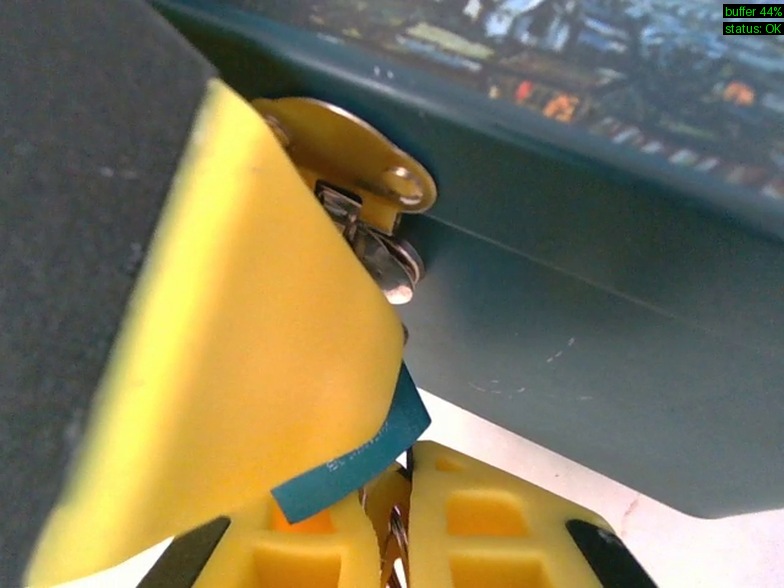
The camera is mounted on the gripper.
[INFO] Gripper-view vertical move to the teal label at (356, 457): up
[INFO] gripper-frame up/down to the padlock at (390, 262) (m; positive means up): 0.044
